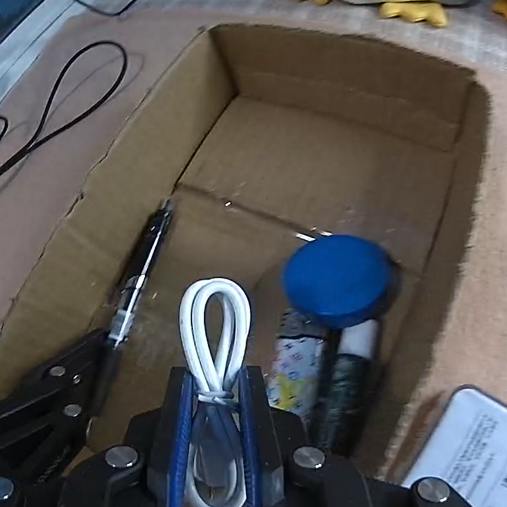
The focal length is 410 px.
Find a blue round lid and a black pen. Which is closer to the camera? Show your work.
Blue round lid: at (338, 279), depth ≈ 18.0 cm
Black pen: at (130, 285), depth ≈ 22.3 cm
Compare the depths: 18.0 < 22.3
Closer to the camera: blue round lid
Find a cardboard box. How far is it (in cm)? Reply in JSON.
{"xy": [279, 138], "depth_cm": 24.0}
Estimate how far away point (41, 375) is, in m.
0.17
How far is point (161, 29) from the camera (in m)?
0.34
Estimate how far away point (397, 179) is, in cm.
20.7
